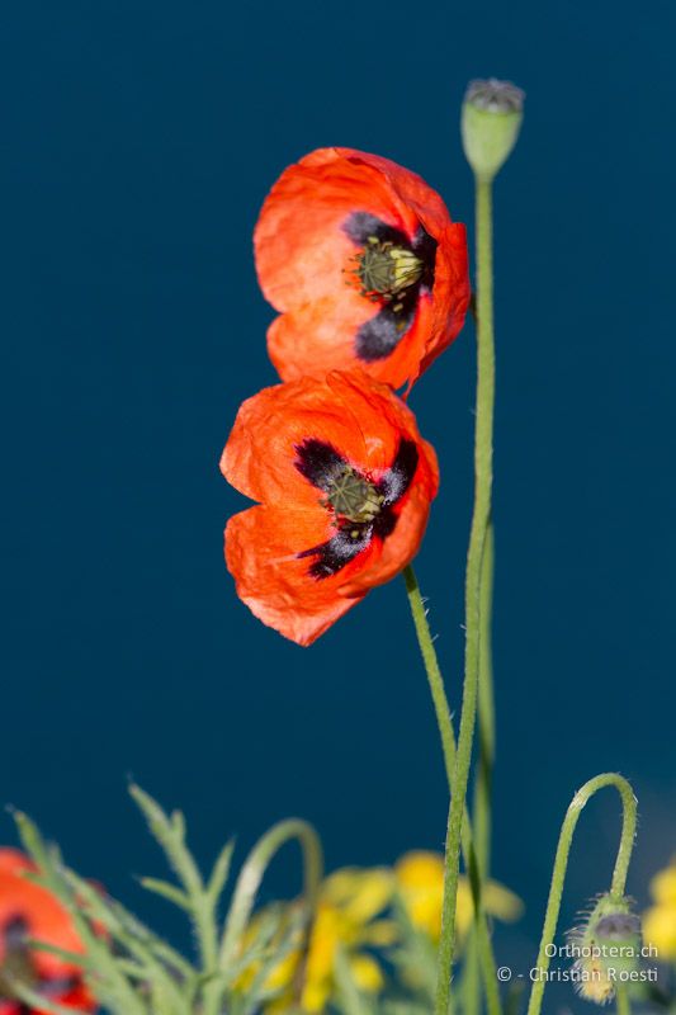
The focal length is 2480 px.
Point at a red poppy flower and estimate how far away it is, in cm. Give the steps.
Pixel: (325, 497)
Opposite edges: (287, 637), (358, 371)
Size in pixels = √((358 - 287)² + (637 - 371)²) = 275 px
True size ≈ 5.0 cm
Depth = focal length × true size / size in pixels = 2480 × 5.0 / 275 = 45.1 cm
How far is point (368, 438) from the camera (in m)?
0.451
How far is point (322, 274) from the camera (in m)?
0.484
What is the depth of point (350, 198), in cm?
47.6
